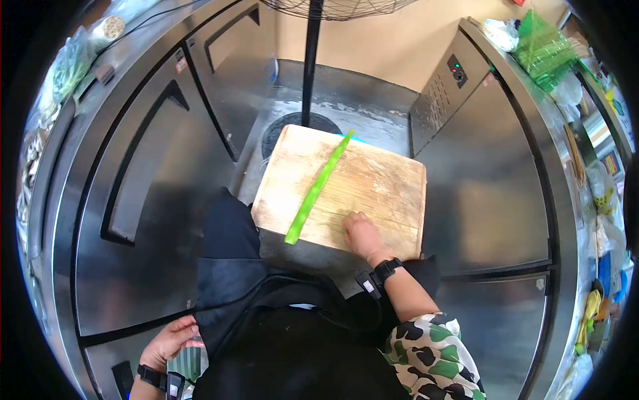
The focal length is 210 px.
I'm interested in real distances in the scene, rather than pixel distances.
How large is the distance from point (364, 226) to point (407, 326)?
0.804 feet

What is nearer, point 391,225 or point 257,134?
point 391,225

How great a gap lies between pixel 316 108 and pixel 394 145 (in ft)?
1.728

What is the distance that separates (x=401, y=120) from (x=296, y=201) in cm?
99.5

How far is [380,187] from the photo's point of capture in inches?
23.33

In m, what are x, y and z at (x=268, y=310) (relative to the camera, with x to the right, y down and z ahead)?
(-0.120, 0.213, 0.364)

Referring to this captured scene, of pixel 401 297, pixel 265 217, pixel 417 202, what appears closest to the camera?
pixel 401 297

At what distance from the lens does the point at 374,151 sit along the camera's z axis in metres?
0.628

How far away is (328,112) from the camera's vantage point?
110.3cm

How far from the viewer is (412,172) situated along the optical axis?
62.9 centimetres

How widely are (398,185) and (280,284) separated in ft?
1.456

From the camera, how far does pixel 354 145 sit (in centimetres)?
62.4

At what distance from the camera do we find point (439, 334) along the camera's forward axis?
236 mm

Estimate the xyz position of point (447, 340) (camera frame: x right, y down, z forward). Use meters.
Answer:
(0.184, 0.209, 0.224)

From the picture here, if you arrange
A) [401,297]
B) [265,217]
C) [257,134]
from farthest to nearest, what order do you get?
[257,134] → [265,217] → [401,297]

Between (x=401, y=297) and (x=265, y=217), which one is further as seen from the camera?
(x=265, y=217)

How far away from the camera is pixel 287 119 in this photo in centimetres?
100.4

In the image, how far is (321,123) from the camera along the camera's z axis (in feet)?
3.481

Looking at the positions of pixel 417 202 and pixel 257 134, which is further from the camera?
pixel 257 134

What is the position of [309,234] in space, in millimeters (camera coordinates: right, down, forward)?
(-48, 75, 519)

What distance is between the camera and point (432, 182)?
74.4 cm

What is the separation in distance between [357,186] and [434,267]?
30.8 cm

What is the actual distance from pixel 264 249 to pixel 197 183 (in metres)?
0.422
